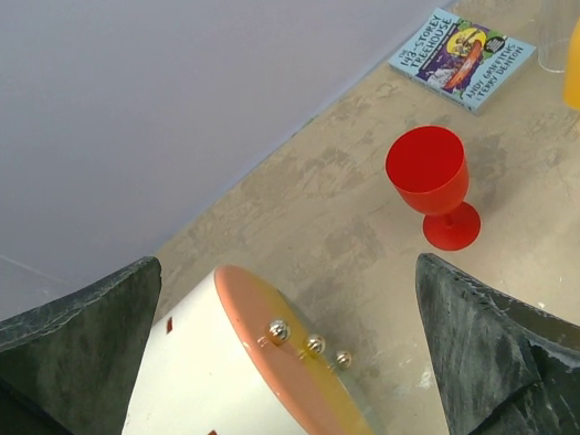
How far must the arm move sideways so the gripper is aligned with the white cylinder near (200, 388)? 75 mm to the left or so.
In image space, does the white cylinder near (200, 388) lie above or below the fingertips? In the photo, the white cylinder near (200, 388) is below the fingertips.
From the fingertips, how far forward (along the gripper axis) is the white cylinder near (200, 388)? Looks like 28 mm.
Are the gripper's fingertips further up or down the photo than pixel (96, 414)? The gripper's fingertips are further up in the photo.
